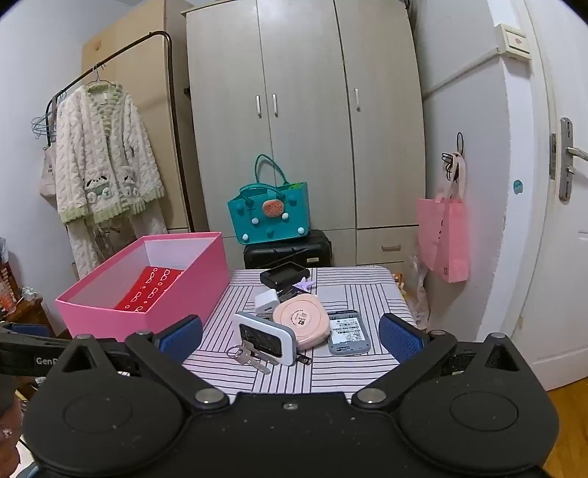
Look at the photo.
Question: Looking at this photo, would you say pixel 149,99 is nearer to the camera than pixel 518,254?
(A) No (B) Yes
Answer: A

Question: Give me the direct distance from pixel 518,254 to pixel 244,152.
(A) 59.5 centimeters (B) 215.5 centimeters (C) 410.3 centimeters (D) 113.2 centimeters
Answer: D

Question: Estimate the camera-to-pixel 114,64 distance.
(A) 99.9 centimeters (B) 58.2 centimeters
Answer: A

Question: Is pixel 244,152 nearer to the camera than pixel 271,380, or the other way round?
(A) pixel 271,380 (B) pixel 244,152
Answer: A

